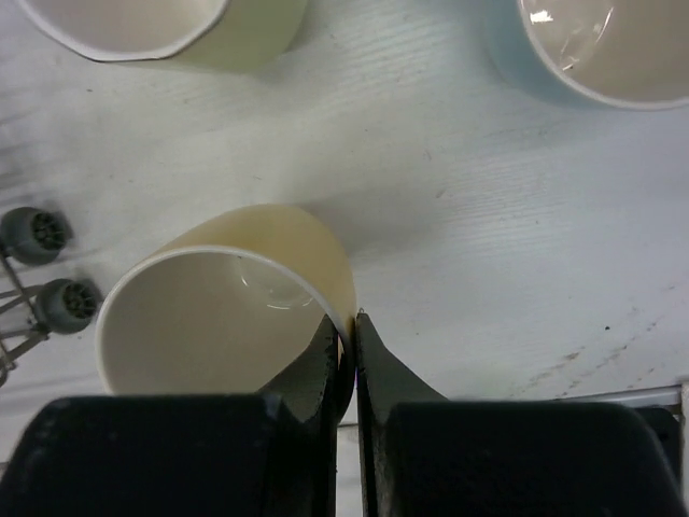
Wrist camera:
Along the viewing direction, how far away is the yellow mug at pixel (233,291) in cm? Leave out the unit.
19.1

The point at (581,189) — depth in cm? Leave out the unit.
22.2

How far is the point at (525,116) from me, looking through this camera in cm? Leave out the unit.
21.3

